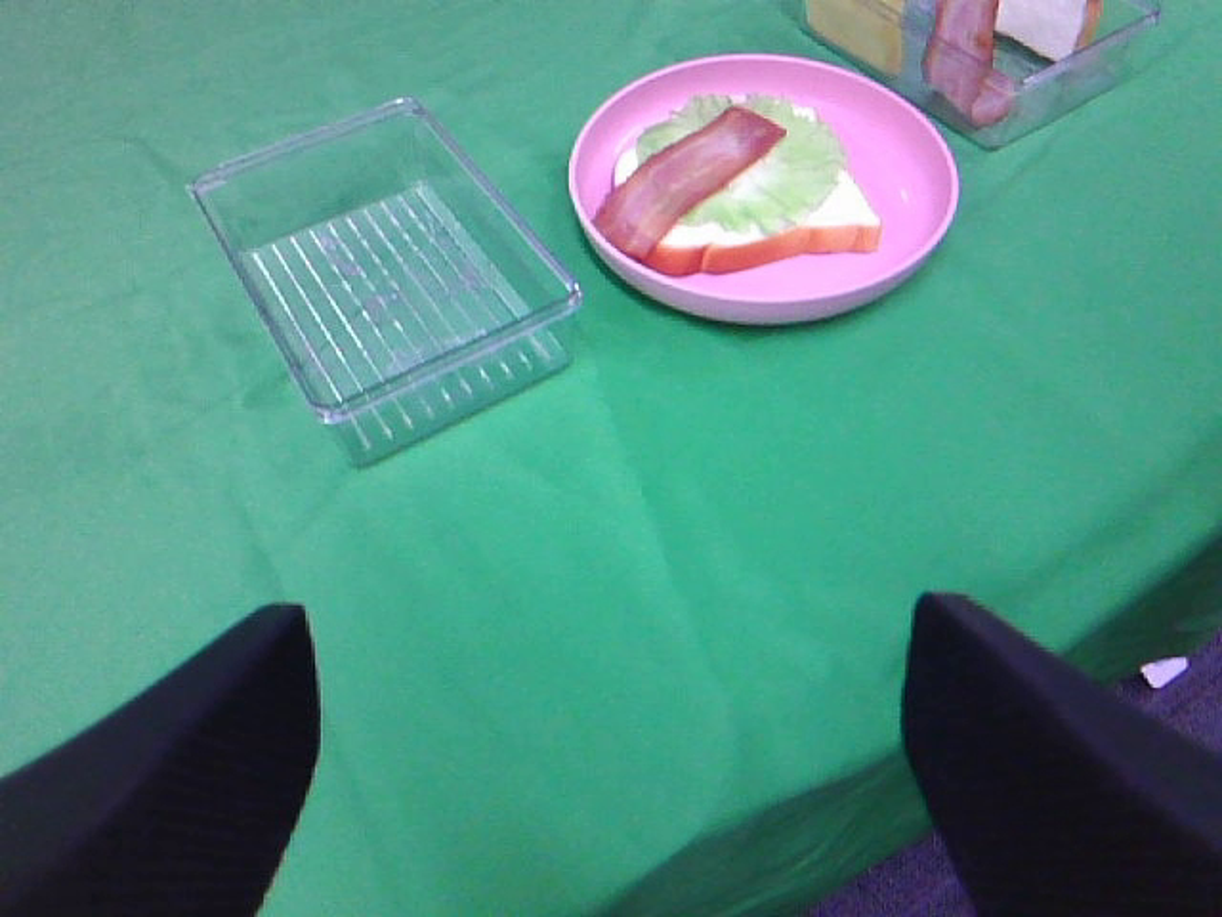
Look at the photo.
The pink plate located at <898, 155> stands 3.1 centimeters high.
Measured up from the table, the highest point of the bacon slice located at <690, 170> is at 3.3 centimeters.
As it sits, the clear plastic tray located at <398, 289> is 4.9 centimeters tall.
